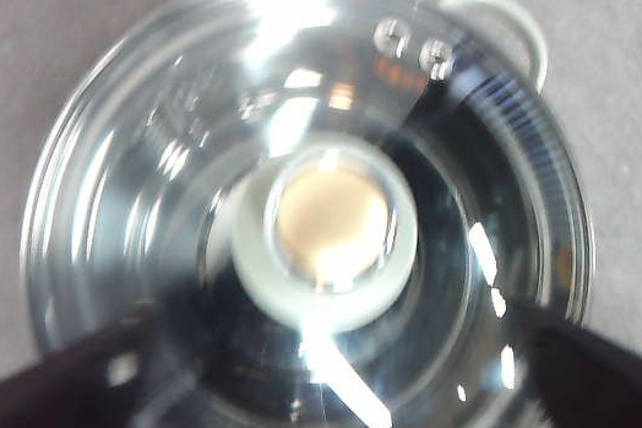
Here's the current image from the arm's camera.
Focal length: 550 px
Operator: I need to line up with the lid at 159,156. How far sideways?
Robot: left by 9.1 centimetres
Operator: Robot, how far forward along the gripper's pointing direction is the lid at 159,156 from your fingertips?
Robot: roughly 16.0 centimetres
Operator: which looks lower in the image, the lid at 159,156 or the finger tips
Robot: the finger tips
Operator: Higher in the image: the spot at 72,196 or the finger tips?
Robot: the spot at 72,196
